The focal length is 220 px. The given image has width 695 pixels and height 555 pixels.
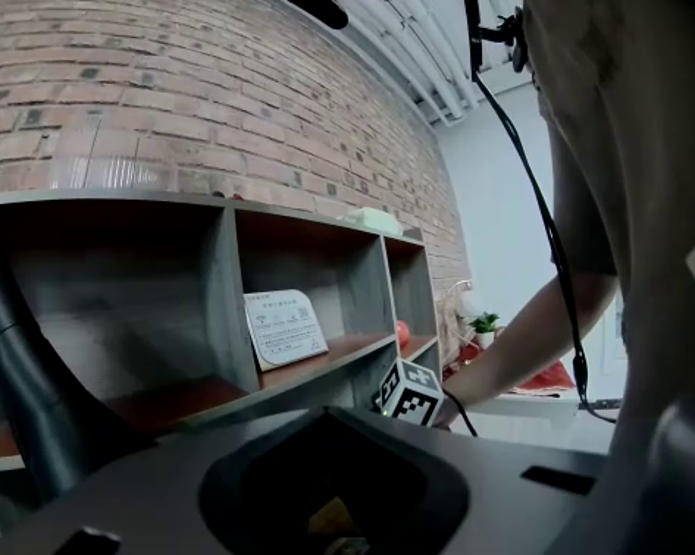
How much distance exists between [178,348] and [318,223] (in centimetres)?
27.1

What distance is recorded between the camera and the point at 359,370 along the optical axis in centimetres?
48.9

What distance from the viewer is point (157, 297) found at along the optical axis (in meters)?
0.238

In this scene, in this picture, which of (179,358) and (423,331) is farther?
(423,331)

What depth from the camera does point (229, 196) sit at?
360mm

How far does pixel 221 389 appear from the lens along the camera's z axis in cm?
21.4

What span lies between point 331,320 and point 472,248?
174.5 centimetres

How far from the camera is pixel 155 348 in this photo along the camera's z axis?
222mm

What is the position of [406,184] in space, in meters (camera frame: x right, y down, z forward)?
(0.278, -0.436, 1.001)

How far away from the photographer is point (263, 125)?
443 mm

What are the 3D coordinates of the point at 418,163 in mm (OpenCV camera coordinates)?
(419, -667, 1224)

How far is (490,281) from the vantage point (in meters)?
1.716

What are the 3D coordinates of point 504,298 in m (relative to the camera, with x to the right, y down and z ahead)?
(1.297, 0.153, 1.649)

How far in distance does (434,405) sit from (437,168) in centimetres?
175.9

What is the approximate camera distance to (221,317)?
234 mm

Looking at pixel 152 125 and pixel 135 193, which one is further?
pixel 152 125

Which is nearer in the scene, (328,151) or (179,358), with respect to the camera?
(179,358)

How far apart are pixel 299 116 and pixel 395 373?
0.662 metres

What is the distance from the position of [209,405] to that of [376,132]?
107.9 centimetres

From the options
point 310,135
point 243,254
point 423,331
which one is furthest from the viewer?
point 423,331

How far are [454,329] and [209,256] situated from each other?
51.54 inches

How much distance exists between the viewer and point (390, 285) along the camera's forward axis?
44.1cm

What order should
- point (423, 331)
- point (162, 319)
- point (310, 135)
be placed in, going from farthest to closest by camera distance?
1. point (423, 331)
2. point (310, 135)
3. point (162, 319)
